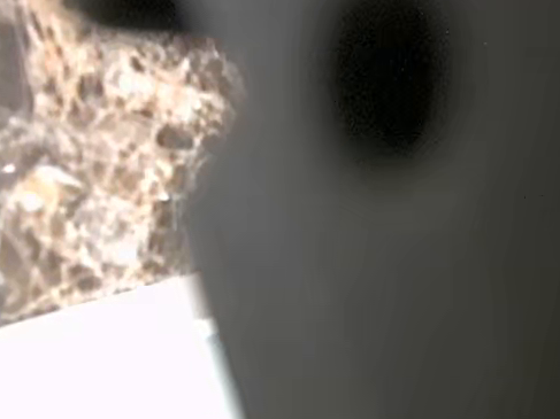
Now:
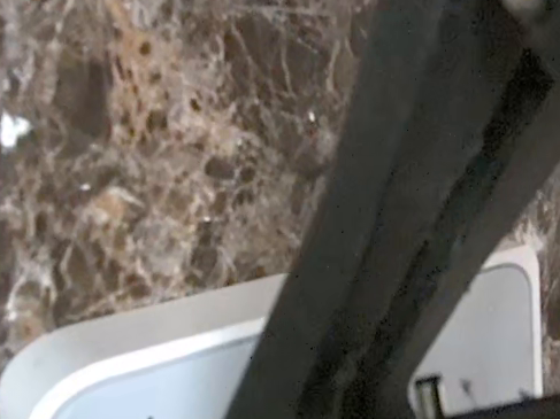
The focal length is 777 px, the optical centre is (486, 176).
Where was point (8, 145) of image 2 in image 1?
out of view
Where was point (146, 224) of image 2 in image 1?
[89, 207]
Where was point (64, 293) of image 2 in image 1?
out of view
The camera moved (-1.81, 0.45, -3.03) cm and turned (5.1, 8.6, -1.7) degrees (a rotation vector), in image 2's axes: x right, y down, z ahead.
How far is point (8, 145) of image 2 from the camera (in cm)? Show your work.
Same point in image 1: out of view, so can't triangulate
Estimated depth ≈ 12.4 cm
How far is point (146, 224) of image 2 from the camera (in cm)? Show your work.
Same point in image 1: (89, 207)
Lens distortion: small
Corrected for the turn = (89, 207) rotated by (-5.1, -8.6, 1.7) degrees = (-77, 268)
Shift in x = -77 − 146 = -223 px
Pixels from centre = -77 − 486 = -563 px
Depth = (focal length × move right − pixels from centre × move ahead) / shift = (777 × (-1.81) − (-563) × (-3.03)) / (-223) = (-1406.37 − 1705.89) / (-223) = -3112.26 / (-223) = 14.0 cm
